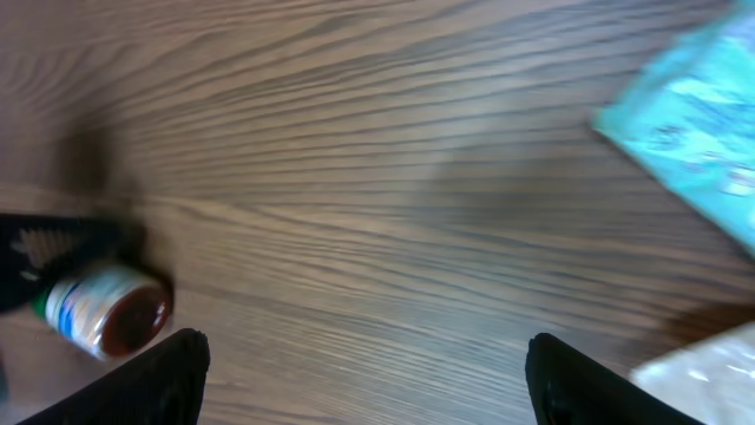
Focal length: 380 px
What left-right and up-down translation of the end effector aligns it with the teal packet at pixel column 677, row 122, leaving depth alone?
Options: left by 122 millimeters; down by 40 millimeters | right by 122 millimeters; up by 40 millimeters | right by 122 millimeters; down by 40 millimeters | left by 122 millimeters; up by 40 millimeters
right by 122 millimeters; up by 40 millimeters
Determine how far the end effector tips are from the green-lidded grocery jar at pixel column 106, row 307.
Options: 137 millimeters | 276 millimeters
276 millimeters
how far do I still have to push forward to be even with the teal packet at pixel column 677, row 122
Options: 83 millimeters | 159 millimeters
83 millimeters
